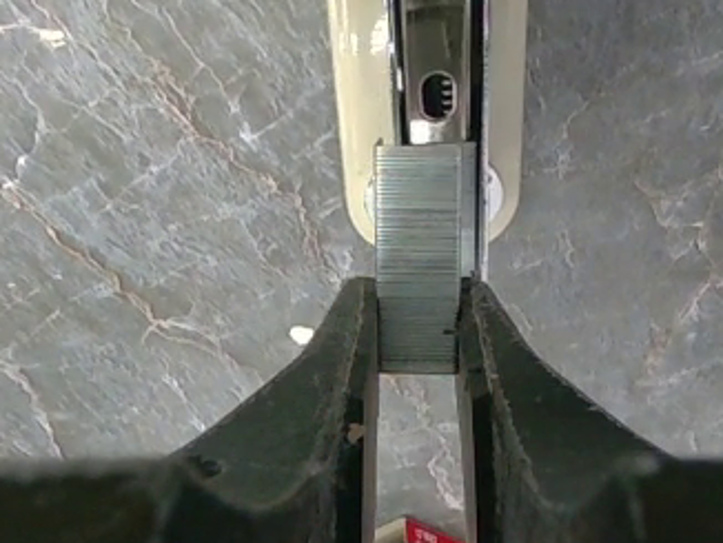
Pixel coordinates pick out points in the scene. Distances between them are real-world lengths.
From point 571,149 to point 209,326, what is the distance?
101 millimetres

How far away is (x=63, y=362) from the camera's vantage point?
0.233 metres

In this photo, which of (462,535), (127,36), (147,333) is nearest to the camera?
(127,36)

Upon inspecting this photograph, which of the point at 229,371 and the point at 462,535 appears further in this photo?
the point at 462,535

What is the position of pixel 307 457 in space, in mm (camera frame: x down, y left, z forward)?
(16, 5, 80)

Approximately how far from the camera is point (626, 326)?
22.6 cm

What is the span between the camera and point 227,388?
0.244 meters

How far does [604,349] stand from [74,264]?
13.7 cm

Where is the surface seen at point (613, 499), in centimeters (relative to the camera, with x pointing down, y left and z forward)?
(1.0, -1.2, 4.0)

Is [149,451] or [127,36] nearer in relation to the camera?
[127,36]

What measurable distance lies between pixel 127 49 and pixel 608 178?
0.338 ft

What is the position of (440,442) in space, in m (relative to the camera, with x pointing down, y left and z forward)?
(0.051, -0.024, 0.267)

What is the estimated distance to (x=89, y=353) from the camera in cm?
23.1

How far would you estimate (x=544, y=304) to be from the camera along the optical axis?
0.718 ft

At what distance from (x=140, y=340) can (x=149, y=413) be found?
0.110 ft

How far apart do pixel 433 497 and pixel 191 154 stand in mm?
160

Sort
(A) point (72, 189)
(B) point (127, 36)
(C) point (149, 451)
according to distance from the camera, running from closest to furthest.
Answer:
(B) point (127, 36), (A) point (72, 189), (C) point (149, 451)

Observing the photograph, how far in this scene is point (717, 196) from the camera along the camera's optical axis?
191 millimetres

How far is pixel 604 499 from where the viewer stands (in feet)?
0.133

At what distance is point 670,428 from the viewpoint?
265 millimetres

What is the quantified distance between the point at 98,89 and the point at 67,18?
0.053 ft

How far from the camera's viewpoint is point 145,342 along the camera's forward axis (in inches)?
8.96
